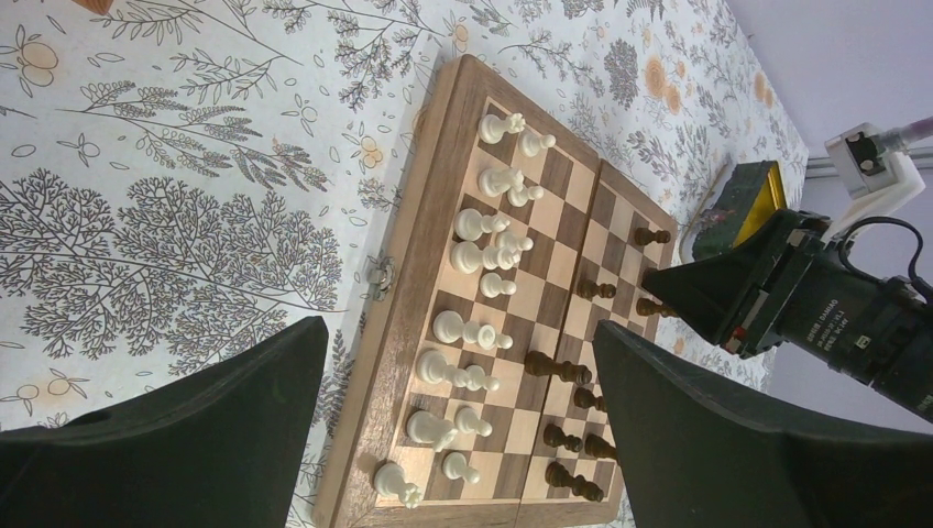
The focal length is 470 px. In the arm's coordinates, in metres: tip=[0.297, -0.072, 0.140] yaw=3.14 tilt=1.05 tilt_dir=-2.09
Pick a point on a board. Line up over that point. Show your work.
Board: at (386, 393)
Going straight down, the gripper lands at: (301, 299)
Gap right in the image ≈ 0.038 m
Gap up in the image ≈ -0.053 m
Image right, in the arm's axes = (cos(yaw), sin(yaw)) = (cos(3.14), sin(3.14)) = (-1.000, 0.002)
Image up, in the arm's axes = (-sin(yaw), cos(yaw)) = (-0.002, -1.000)
Move = gap right · image right + gap up · image up = 0.038 · (-1.000, 0.002) + (-0.053) · (-0.002, -1.000) = (-0.038, 0.053) m
Target = tip + move = (0.297, -0.072) + (-0.038, 0.053) = (0.259, -0.019) m
Distance to move = √((-0.038)² + 0.053²) = 0.065 m
Lined up already (within 0.02 m)? 0.065 ≥ 0.02, so no
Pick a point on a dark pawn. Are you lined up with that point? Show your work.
Dark pawn: at (555, 439)
Going straight down, the gripper lands at: (301, 299)
Gap right in the image ≈ 0.176 m
Gap up in the image ≈ -0.111 m
Image right, in the arm's axes = (cos(yaw), sin(yaw)) = (cos(3.14), sin(3.14)) = (-1.000, 0.002)
Image up, in the arm's axes = (-sin(yaw), cos(yaw)) = (-0.002, -1.000)
Move = gap right · image right + gap up · image up = 0.176 · (-1.000, 0.002) + (-0.111) · (-0.002, -1.000) = (-0.176, 0.111) m
Target = tip + move = (0.297, -0.072) + (-0.176, 0.111) = (0.121, 0.039) m
Distance to move = √((-0.176)² + 0.111²) = 0.208 m
Lined up (within 0.02 m)? 0.208 ≥ 0.02, so no
